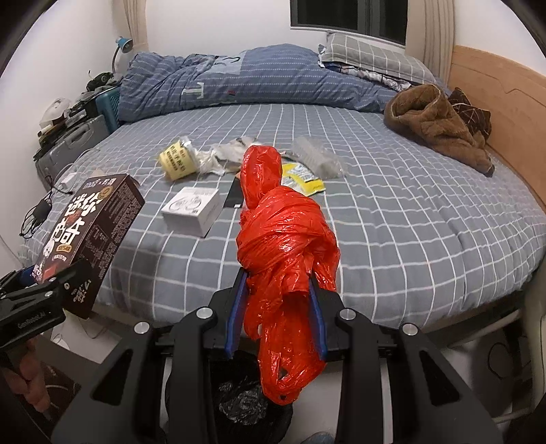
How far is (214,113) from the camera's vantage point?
817mm

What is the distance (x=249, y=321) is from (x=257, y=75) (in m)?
0.996

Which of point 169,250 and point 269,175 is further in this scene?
point 169,250

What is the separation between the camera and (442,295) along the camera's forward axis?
0.733 feet

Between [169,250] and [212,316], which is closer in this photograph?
[212,316]

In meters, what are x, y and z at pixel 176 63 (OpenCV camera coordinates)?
(-0.580, -0.914, 0.844)

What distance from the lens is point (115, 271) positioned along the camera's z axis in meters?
0.249

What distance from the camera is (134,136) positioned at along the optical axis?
2.289 ft

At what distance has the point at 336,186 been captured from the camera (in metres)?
0.378

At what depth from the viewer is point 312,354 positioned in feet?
0.310

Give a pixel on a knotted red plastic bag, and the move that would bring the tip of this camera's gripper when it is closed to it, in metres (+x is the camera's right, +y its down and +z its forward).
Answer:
[285, 246], offset (0.003, -0.025, -0.024)

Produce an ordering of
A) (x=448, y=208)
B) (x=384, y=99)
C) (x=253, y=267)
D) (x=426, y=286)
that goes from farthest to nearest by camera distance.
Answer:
(x=384, y=99)
(x=448, y=208)
(x=426, y=286)
(x=253, y=267)

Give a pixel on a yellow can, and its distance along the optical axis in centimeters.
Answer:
(177, 163), 36.3 centimeters

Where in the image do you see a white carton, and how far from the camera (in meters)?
(191, 210), 0.276 meters

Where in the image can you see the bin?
(238, 403)

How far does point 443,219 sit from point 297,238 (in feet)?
1.195

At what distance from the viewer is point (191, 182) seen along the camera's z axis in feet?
1.306

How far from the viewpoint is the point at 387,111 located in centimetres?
65.1

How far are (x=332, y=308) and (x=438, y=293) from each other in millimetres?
264

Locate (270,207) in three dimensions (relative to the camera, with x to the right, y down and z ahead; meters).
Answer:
(-0.004, -0.008, 0.118)

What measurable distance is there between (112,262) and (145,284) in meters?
0.081
